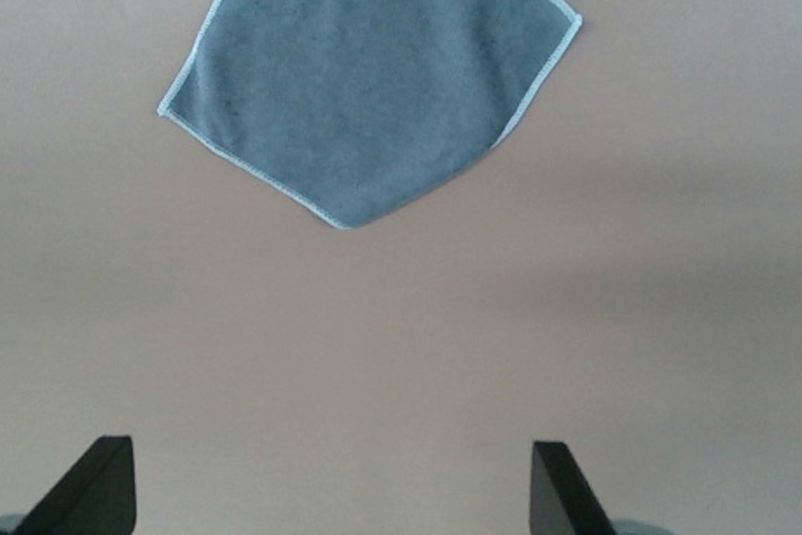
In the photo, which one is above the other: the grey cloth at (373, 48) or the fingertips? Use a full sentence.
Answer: The grey cloth at (373, 48) appears above the fingertips in the photo.
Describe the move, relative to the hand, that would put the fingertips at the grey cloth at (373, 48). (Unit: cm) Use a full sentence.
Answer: Getting the fingertips onto the grey cloth requires moving 0.6 cm right, 14.0 cm up and 36.3 cm forward.
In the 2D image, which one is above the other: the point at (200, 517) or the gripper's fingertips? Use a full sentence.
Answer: The gripper's fingertips appear above the point at (200, 517) in the 2D image.
